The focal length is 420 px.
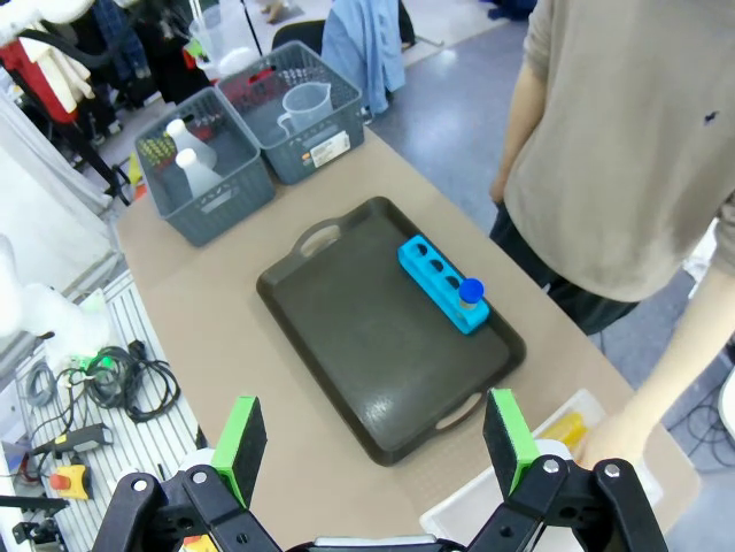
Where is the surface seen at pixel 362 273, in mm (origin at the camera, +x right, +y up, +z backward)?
(-11, 17, -718)

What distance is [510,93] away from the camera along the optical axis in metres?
2.111

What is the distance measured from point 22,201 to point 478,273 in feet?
6.210

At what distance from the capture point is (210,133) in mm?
923

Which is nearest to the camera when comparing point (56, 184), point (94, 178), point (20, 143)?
point (20, 143)

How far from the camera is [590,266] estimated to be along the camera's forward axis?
24.80 inches

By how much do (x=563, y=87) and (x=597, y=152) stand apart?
0.103 meters

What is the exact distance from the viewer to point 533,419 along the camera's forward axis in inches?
22.68

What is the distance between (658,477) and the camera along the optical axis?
49.4cm

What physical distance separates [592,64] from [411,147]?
1.656 meters

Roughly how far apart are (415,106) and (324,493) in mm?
2060

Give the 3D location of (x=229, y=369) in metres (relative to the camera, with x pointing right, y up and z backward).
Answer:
(-0.240, -0.149, -0.683)

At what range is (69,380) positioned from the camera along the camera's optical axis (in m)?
0.791

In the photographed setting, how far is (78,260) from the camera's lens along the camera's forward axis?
1.813 m

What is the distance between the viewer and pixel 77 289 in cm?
187.4

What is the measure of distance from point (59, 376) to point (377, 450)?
788mm

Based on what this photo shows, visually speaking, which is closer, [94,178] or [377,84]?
[377,84]

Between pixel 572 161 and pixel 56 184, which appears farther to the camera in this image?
pixel 56 184

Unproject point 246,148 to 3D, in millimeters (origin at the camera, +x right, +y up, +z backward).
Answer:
(-275, 302, -881)

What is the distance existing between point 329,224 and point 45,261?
5.829ft

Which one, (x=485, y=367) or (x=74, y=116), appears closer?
(x=485, y=367)

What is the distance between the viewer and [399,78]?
1.919 metres

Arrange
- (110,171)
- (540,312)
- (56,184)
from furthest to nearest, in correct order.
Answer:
(110,171)
(56,184)
(540,312)
